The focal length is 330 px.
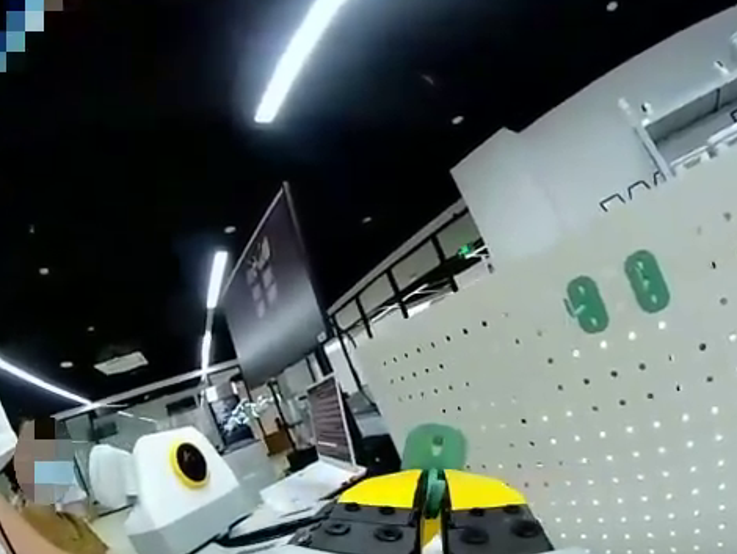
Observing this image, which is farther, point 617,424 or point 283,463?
point 283,463

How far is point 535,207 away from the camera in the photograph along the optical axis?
243.3cm

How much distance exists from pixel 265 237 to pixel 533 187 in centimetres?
237.3

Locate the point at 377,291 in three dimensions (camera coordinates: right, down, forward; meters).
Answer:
(0.133, 0.216, 5.107)

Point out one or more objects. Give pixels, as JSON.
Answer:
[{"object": "pegboard", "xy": [720, 385]}]

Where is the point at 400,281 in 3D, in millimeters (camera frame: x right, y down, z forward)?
(458, 67, 4726)

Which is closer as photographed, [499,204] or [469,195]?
[499,204]

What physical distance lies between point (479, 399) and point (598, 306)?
6.35 inches

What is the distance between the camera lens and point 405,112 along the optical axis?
92.43 inches

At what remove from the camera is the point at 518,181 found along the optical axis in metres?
2.532

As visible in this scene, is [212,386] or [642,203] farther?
[212,386]

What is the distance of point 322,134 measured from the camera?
2.360 metres

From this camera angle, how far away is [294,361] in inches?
28.93

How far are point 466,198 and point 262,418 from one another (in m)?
4.004

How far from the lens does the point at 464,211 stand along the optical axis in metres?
3.663

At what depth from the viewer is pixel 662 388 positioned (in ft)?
0.523

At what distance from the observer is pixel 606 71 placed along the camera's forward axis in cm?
186.8

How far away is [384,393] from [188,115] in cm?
213.5
